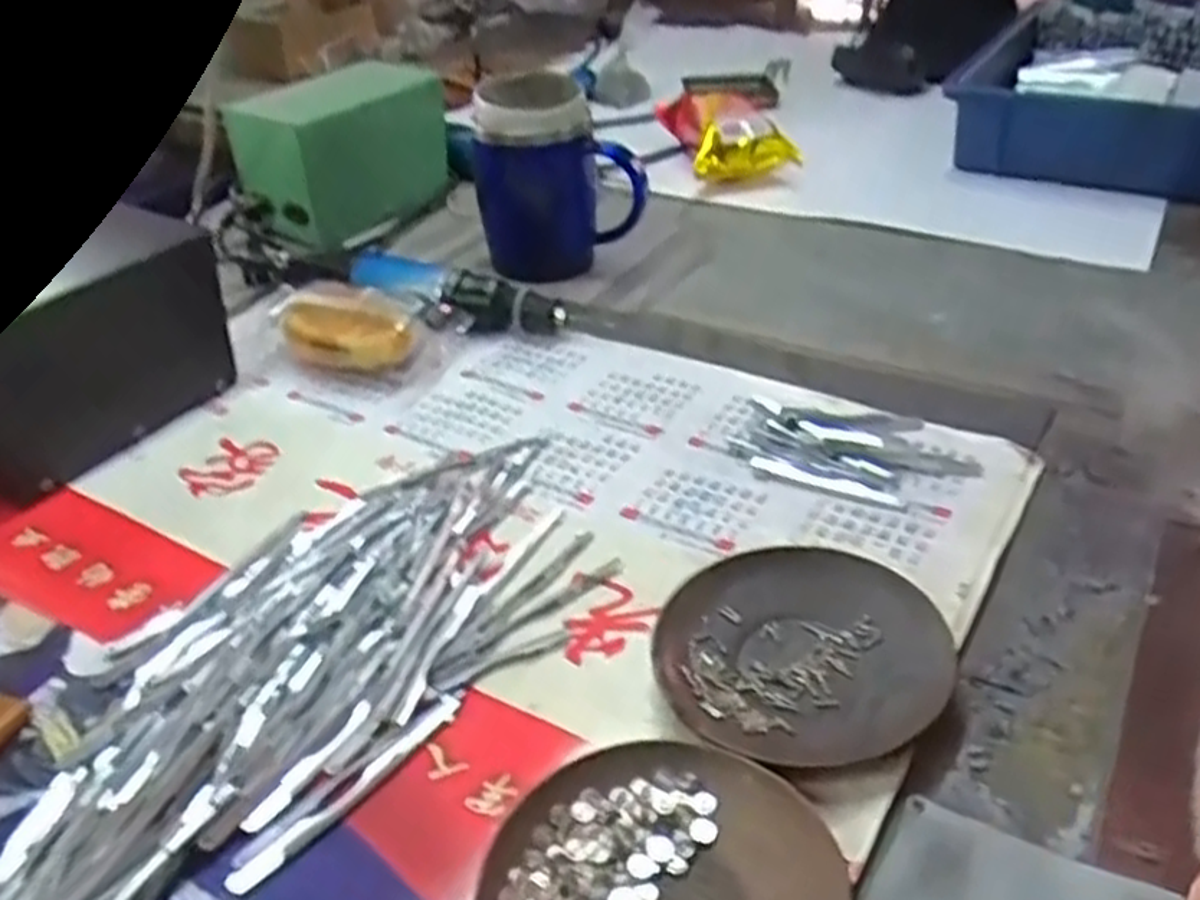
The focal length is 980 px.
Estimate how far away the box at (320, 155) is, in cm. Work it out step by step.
Endpoints: (239, 186), (445, 122)
True size ≈ 18.4 cm
Apparent size = √((445 - 239)² + (186 - 122)²) = 216 px
Distance = focal length × true size / apparent size = 980 × 18.4 / 216 = 83.5 cm
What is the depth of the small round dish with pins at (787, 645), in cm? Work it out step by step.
Endpoints: (651, 660), (958, 660)
True size ≈ 12.5 cm
Apparent size = 958 - 651 = 307 px
Distance = focal length × true size / apparent size = 980 × 12.5 / 307 = 39.9 cm
